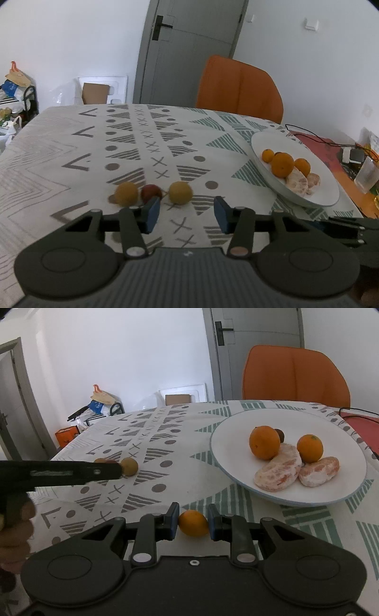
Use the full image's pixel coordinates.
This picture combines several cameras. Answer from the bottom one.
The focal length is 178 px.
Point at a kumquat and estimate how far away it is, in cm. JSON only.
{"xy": [194, 523], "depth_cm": 12.2}
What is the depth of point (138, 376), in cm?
158.5
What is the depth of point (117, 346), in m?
1.393
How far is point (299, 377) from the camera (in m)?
0.574
